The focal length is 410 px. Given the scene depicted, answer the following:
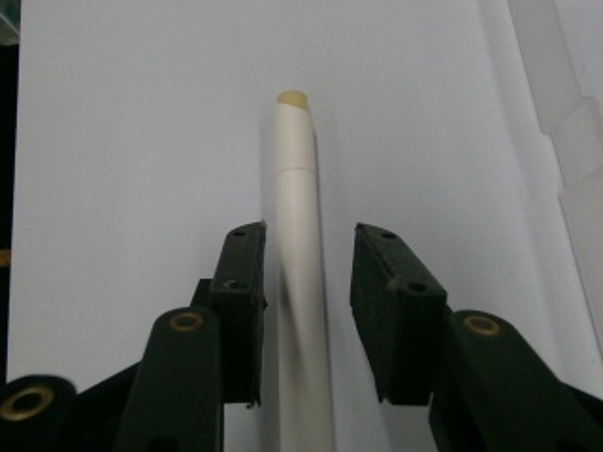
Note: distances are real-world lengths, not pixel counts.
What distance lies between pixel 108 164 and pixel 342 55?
90 millimetres

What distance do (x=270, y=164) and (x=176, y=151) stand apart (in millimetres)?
31

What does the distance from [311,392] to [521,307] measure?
0.068 m

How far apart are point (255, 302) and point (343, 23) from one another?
122 mm

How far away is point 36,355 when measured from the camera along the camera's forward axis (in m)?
0.109

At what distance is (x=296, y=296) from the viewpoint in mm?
109

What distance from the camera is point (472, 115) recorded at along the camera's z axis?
0.144 m

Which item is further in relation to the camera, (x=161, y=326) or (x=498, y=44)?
(x=498, y=44)

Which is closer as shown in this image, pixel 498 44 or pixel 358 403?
pixel 358 403

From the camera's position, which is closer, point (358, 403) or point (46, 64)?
point (358, 403)

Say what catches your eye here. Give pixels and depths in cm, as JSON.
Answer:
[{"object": "white pen", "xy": [294, 159], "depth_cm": 12.1}]

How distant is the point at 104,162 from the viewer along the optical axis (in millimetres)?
129

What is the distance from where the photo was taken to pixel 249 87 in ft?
0.465

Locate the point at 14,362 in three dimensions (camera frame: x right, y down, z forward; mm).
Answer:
(-81, 39, 108)

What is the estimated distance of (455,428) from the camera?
0.221 ft

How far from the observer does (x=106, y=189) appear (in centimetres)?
12.6

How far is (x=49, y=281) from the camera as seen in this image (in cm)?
11.6

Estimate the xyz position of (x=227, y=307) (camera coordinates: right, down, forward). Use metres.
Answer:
(-0.013, 0.014, 0.071)
